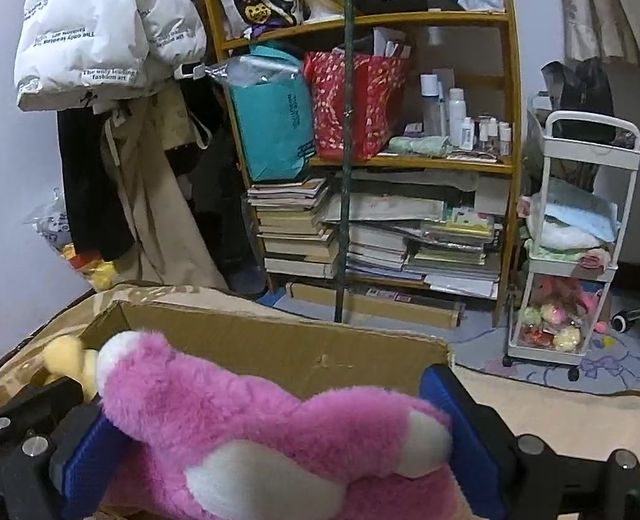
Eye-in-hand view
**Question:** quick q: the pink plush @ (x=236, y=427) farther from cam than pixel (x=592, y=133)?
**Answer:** no

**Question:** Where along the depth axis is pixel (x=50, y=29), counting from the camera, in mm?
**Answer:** It's roughly 500 mm from the lens.

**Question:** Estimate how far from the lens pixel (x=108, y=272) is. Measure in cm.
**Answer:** About 100.5 cm.

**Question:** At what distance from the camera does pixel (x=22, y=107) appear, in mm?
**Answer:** Looks like 545 mm.

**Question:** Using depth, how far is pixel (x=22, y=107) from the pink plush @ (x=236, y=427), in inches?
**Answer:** Approximately 32.6 in.

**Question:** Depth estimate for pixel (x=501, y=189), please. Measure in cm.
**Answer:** It's roughly 80.2 cm from the lens.

